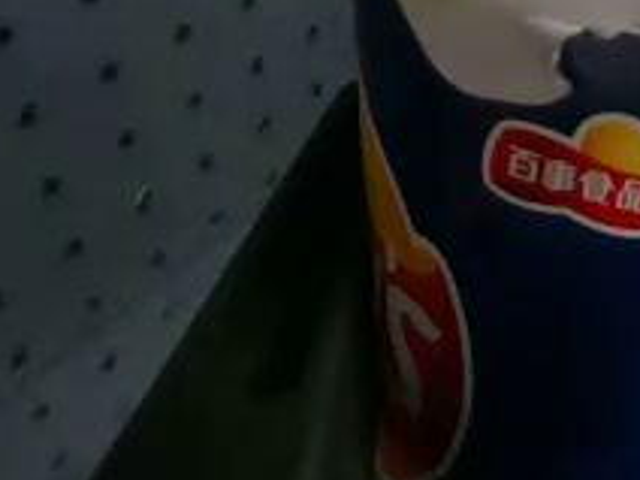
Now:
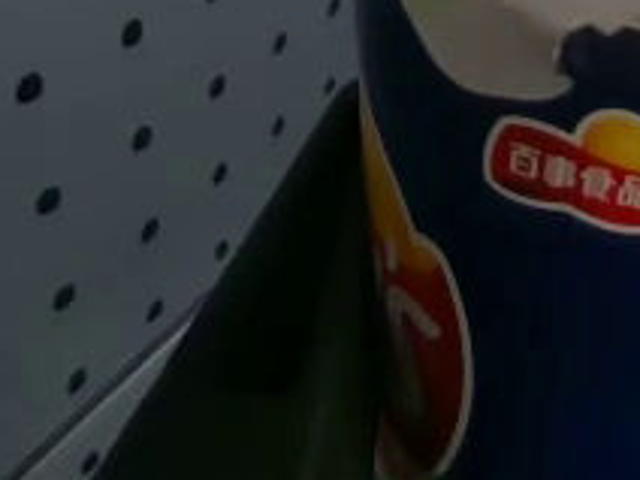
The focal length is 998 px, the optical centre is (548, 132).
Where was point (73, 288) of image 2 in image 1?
[269, 111]
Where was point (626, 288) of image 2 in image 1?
on the gripper
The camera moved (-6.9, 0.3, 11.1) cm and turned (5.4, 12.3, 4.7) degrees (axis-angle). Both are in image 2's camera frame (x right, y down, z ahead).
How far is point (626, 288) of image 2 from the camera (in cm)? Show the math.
In image 1: it moves with the camera, so can't triangulate
Estimated depth ~ 5.9 cm
